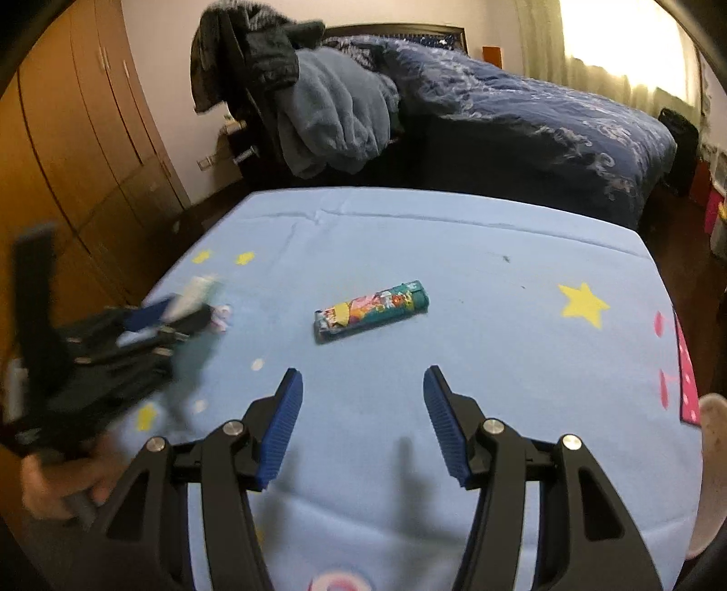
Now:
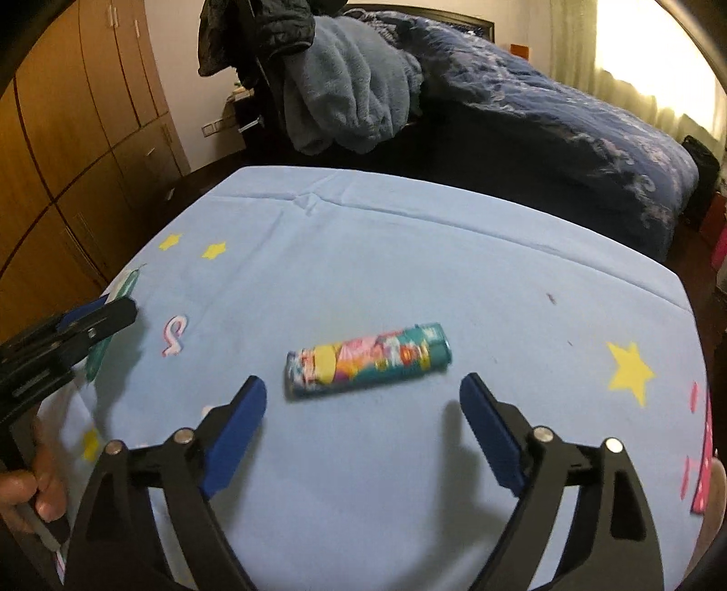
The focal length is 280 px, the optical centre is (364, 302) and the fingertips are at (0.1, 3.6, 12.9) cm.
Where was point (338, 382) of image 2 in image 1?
[352, 323]
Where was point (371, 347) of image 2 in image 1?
[372, 299]
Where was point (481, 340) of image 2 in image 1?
[450, 289]
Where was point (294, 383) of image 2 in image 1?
[321, 328]
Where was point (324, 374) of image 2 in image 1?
[341, 319]
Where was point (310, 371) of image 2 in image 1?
[332, 318]
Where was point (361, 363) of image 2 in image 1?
[366, 309]
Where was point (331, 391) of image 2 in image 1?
[348, 331]
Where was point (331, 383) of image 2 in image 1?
[347, 325]
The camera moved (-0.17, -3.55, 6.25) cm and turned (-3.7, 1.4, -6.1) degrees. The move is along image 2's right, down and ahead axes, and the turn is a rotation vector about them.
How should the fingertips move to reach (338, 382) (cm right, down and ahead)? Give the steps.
In image 1: (352, 323)
Lens distortion: small
Without the rotation = (352, 323) rotated by (3.7, -1.4, 6.1) degrees = (344, 303)
Shift in y = 303 - 382 = -79 px
Pixels from centre = 303 - 302 = 1 px
Depth = (focal length * move down - pixels from centre * move ahead) / shift = (280 * (-3.55) - 1 * 6.25) / (-79) = (-994 - 6.25) / (-79) = -1000.25 / (-79) = 12.7 cm
Right of the camera = (x - centre x) * depth / focal length = (338 - 364) * 12.7 / 280 = -1.2 cm
Down from the camera = (y - centre y) * depth / focal length = (382 - 302) * 12.7 / 280 = 3.6 cm
Offset = (right, down, depth) - fingertips = (-1.2, 3.6, 12.7) - (0.1, 3.6, 12.9) = (-1.3, 0.0, -0.2) cm
Between the fingers? yes
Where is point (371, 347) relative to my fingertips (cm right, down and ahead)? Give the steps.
In image 1: (372, 299)
Lens distortion: small
Without the rotation = (372, 299) rotated by (3.7, -1.4, 6.1) degrees = (366, 281)
Shift in y = 281 - 347 = -66 px
Pixels from centre = 281 - 302 = -21 px
Depth = (focal length * move down - pixels from centre * move ahead) / shift = (280 * (-3.55) - (-21) * 6.25) / (-66) = (-994 - (-131.25)) / (-66) = -862.75 / (-66) = 13.1 cm
Right of the camera = (x - centre x) * depth / focal length = (371 - 364) * 13.1 / 280 = 0.3 cm
Down from the camera = (y - centre y) * depth / focal length = (347 - 302) * 13.1 / 280 = 2.1 cm
Offset = (right, down, depth) - fingertips = (0.3, 2.1, 13.1) - (0.1, 3.6, 12.9) = (0.2, -1.5, 0.2) cm
Between the fingers? maybe
